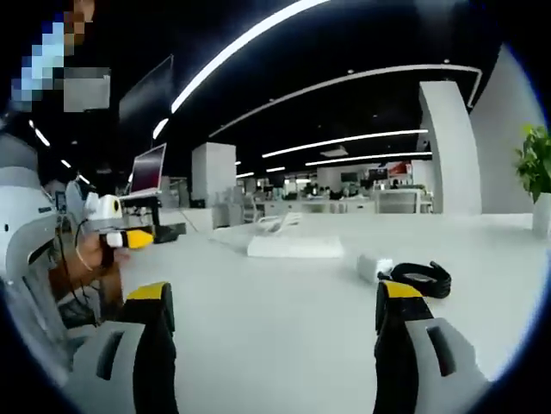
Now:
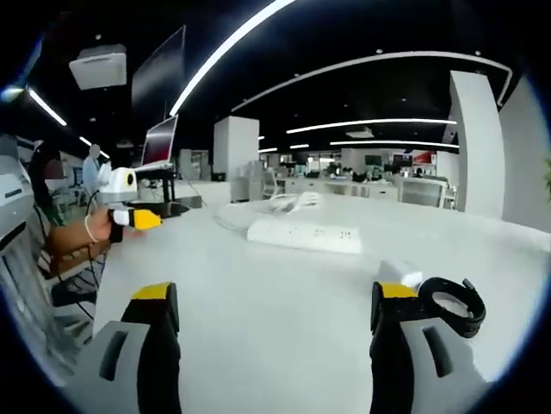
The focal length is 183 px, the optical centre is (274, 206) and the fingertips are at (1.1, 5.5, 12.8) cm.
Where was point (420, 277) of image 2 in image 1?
[391, 263]
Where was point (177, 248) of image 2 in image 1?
[173, 268]
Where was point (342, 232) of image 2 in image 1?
[325, 241]
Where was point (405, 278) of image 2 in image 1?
[379, 265]
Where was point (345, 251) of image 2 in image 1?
[330, 254]
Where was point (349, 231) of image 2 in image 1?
[331, 240]
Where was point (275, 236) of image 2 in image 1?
[267, 250]
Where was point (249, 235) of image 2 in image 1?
[244, 252]
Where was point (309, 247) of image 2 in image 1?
[297, 256]
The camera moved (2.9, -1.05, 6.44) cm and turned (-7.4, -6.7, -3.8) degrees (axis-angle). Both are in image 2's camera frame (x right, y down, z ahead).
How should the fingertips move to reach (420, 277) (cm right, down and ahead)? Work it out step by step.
In image 1: (391, 263)
Lens distortion: too large to triangulate
Depth ≈ 13.5 cm
Right of the camera ≈ 15.4 cm
Down from the camera ≈ 7.4 cm
From the fingertips = (right, down, depth) - fingertips = (15.4, 7.4, 13.5) - (1.1, 5.5, 12.8) = (14.3, 1.9, 0.7) cm
Is that point where the fingertips would close? no
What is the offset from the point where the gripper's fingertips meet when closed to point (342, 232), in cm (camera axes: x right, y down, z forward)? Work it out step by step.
In image 1: (325, 241)
Lens distortion: small
Without the rotation = (325, 241) rotated by (7.4, 6.7, 3.8) degrees = (346, 222)
Disparity in y = 222 - 232 = -10 px
Pixels from centre = 222 - 206 = 16 px
Depth = (focal length · move down - pixels from centre · move ahead) / disparity = (183 · (-1.05) - 16 · 6.44) / (-10) = (-192.15 - 103.04) / (-10) = -295.19 / (-10) = 29.5 cm
Right of the camera ≈ 11.6 cm
Down from the camera ≈ 4.4 cm
From the fingertips = (right, down, depth) - fingertips = (11.6, 4.4, 29.5) - (1.1, 5.5, 12.8) = (10.5, -1.1, 16.7) cm
Is that point where the fingertips would close? no
